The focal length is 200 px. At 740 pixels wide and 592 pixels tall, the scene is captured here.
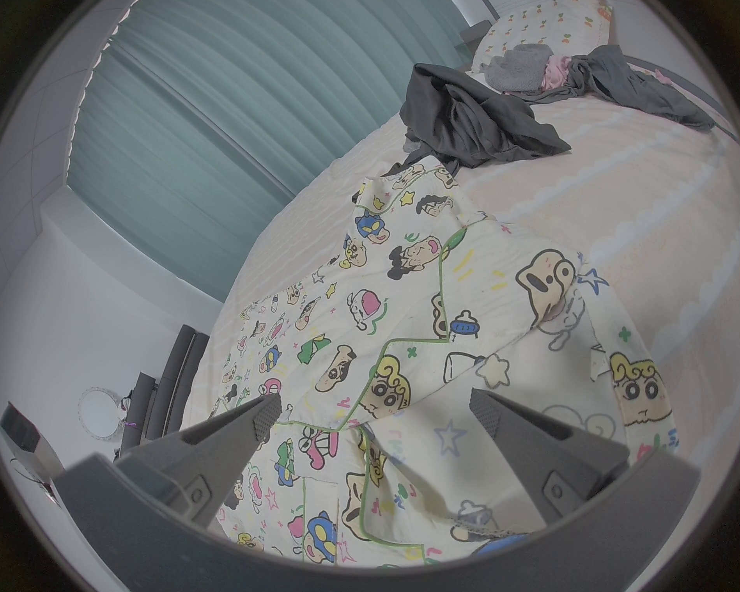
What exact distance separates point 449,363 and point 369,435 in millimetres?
86

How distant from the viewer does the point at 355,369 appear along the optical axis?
0.17 meters

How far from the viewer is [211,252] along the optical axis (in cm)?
160.8

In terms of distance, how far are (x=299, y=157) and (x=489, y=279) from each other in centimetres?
149.5

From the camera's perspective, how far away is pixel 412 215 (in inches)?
8.46

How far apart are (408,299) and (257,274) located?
0.66 meters

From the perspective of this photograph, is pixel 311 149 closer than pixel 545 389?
No

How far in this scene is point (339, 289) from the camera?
0.24 meters

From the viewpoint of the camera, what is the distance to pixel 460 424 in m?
0.10

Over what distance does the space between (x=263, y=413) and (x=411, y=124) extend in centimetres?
37.3

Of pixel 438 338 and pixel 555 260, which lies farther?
pixel 438 338

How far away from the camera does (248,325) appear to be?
16.65 inches

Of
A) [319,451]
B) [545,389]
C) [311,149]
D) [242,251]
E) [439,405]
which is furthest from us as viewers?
[242,251]

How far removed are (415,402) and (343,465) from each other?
0.240 feet

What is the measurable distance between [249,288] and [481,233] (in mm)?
700

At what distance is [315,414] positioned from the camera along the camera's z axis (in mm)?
165

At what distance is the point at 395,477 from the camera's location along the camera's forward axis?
0.10 metres

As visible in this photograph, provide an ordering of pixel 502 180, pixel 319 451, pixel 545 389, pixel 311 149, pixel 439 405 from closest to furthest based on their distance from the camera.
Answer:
pixel 545 389
pixel 439 405
pixel 319 451
pixel 502 180
pixel 311 149

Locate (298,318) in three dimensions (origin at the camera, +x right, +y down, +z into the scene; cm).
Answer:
(-10.9, 3.5, 29.6)

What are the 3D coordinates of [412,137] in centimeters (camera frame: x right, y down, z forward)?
(8.6, -32.1, 34.2)

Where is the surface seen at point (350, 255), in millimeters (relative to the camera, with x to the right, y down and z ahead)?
(-25, -52, 256)

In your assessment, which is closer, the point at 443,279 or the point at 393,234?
the point at 443,279

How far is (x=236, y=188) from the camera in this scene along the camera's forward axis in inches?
48.39
